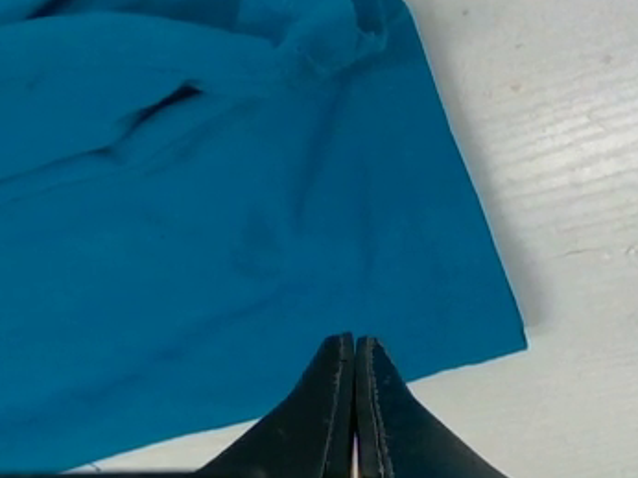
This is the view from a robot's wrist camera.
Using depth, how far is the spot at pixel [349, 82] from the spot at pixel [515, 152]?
5.8 centimeters
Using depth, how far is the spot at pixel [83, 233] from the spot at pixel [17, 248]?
2.7 centimeters
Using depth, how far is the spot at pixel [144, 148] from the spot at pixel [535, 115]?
12.8 centimeters
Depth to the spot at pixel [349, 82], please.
23.1 centimeters
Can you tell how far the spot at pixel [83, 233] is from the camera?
26.3 centimeters
